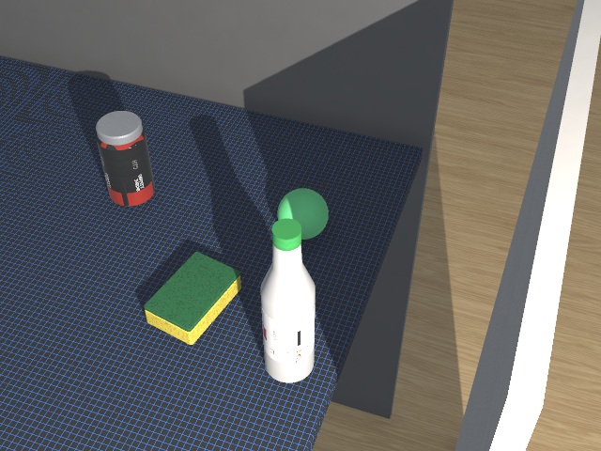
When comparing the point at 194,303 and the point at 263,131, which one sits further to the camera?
the point at 263,131

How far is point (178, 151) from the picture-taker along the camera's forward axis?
1.24 metres

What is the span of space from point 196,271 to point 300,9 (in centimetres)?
42.7

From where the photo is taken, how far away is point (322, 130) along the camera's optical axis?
128.1cm

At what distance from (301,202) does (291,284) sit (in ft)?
0.82

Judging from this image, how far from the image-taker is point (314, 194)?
1.07m

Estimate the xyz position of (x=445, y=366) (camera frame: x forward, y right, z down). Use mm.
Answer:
(1935, 357, 348)

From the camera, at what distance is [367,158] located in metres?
1.23

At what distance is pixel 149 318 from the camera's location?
0.99 metres

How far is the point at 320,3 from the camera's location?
1145 millimetres

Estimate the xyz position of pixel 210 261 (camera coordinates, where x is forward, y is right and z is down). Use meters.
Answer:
(1.031, -0.118, 0.047)

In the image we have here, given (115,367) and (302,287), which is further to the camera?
(115,367)

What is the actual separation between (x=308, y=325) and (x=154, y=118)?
22.53 inches

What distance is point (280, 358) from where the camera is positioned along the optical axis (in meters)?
0.91

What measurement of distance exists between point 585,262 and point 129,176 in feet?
4.91

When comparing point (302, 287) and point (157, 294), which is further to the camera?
point (157, 294)

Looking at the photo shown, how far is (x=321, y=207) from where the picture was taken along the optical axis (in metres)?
1.07
